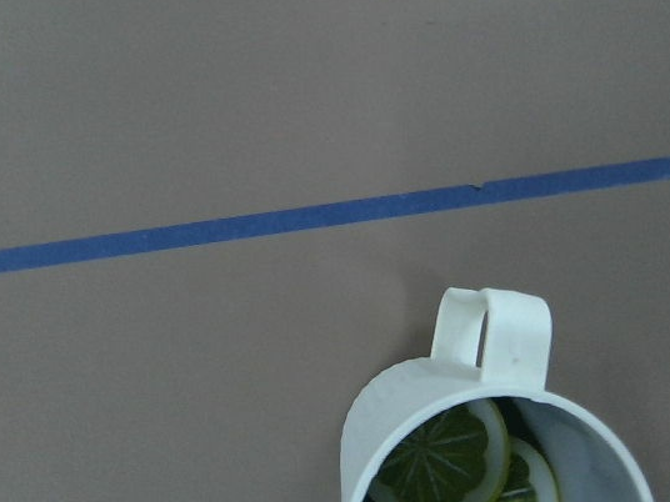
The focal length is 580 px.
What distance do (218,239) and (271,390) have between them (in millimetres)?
66

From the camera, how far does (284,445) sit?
0.236 meters

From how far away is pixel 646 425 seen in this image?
0.787 ft

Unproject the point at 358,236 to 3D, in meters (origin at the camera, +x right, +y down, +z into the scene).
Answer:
(0.010, -0.006, 0.240)

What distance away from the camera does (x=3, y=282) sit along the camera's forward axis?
236mm

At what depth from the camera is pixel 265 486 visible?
0.772 ft

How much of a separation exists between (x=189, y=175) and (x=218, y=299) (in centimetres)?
5.3

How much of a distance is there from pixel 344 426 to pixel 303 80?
0.470ft

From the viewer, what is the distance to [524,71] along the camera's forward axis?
24.5 cm

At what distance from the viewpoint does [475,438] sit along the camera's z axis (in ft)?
0.674

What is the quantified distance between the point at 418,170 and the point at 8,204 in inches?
6.68

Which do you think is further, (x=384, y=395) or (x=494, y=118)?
(x=494, y=118)

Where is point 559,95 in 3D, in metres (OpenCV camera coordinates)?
(0.094, -0.065, 0.244)

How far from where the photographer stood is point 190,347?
237 millimetres

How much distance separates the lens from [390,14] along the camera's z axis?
0.244m

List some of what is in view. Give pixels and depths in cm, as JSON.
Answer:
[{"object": "lemon", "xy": [441, 466], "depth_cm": 20.6}]
